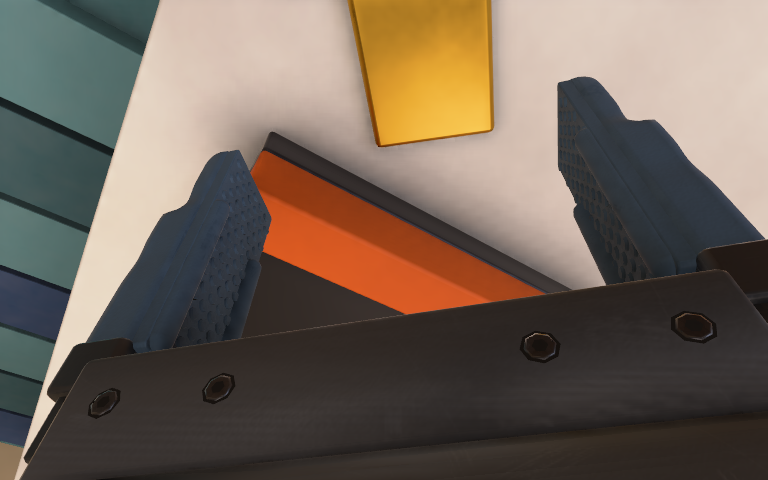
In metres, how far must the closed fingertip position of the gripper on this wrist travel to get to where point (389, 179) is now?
0.09

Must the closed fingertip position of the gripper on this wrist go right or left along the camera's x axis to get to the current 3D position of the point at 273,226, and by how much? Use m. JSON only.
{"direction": "left", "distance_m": 0.051}

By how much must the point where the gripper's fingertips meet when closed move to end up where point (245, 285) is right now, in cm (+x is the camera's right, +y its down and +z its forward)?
(-4.3, 3.8, -1.6)

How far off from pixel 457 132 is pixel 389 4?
6.2 centimetres

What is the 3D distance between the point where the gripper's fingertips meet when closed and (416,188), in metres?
0.10

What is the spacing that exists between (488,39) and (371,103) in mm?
54

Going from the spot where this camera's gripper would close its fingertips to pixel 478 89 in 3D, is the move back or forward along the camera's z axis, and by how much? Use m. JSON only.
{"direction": "forward", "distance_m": 0.056}

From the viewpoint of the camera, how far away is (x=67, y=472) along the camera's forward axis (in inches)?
2.45

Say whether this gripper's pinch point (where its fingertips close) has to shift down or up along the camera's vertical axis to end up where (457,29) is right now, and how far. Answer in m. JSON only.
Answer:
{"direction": "up", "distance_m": 0.057}

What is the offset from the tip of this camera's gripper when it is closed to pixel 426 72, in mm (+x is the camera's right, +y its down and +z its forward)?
(13, -44, 52)

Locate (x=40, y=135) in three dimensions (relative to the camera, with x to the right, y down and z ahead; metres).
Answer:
(-0.332, -0.101, 0.470)

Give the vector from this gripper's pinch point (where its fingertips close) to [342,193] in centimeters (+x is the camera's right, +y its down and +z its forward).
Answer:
(-2.4, 0.4, 7.2)

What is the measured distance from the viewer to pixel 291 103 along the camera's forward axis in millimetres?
219

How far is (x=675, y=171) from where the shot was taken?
9.4 centimetres

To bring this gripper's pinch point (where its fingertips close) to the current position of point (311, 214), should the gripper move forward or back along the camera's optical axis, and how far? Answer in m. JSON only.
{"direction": "forward", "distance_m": 0.049}

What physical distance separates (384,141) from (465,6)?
6.6 centimetres

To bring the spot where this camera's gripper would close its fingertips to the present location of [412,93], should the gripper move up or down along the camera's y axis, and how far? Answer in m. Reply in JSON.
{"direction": "up", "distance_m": 0.037}

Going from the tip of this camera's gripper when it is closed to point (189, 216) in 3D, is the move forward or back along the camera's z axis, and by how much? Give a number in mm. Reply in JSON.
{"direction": "back", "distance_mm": 28}

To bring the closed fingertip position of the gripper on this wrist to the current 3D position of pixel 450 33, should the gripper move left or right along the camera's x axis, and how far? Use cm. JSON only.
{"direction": "right", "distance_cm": 2.1}

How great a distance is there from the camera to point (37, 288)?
60.6cm
